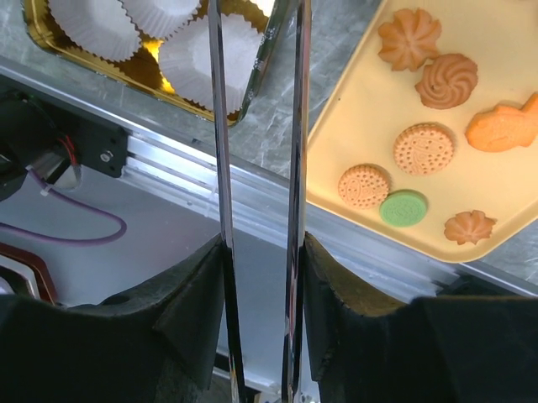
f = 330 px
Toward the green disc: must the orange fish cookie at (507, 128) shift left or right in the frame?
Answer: left
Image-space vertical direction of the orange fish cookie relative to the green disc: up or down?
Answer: up
